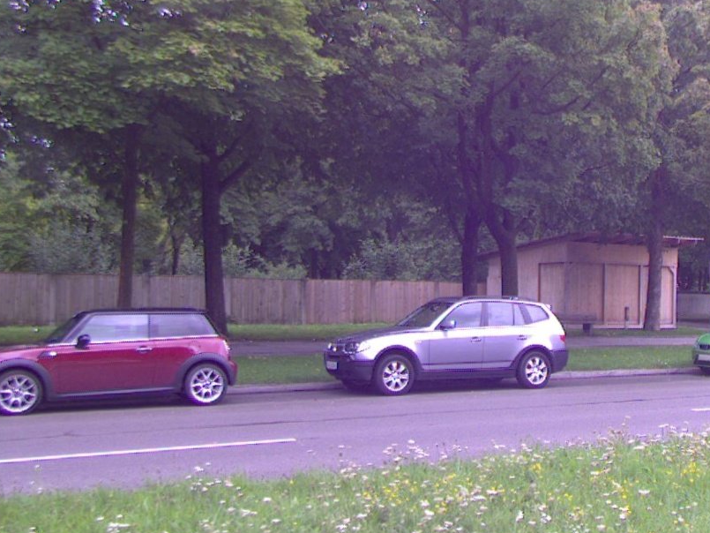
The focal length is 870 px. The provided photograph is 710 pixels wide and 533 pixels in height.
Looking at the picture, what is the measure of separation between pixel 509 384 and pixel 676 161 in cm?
1662

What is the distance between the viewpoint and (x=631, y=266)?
118ft

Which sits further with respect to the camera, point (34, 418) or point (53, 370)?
point (53, 370)

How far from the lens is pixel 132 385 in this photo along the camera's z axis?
13118mm

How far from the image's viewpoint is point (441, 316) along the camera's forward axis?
14.9m

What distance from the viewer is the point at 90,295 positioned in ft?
110

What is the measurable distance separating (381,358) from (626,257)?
24.0 metres

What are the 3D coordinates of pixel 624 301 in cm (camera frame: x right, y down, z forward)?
(1148, 143, 3568)

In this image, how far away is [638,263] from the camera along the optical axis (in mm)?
35845

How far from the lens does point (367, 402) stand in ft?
40.5

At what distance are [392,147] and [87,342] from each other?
11.8 m

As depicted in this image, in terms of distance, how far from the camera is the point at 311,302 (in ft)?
121

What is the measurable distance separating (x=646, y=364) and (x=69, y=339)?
39.6ft

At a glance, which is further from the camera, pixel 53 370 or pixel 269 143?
pixel 269 143

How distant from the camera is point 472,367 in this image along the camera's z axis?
15.1 m

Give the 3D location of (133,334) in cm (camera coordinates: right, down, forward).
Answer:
(-312, 94, 1323)

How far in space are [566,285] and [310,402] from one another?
2386 cm

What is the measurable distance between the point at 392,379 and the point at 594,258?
22.7 m

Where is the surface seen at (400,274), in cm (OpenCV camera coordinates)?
(209, 34, 3843)

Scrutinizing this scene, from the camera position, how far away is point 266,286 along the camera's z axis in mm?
36172

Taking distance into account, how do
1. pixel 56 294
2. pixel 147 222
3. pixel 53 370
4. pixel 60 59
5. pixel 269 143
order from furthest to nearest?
pixel 147 222 → pixel 56 294 → pixel 269 143 → pixel 60 59 → pixel 53 370

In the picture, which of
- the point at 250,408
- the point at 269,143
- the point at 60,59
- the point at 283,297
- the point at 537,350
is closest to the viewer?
the point at 250,408

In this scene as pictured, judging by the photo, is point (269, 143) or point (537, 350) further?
point (269, 143)
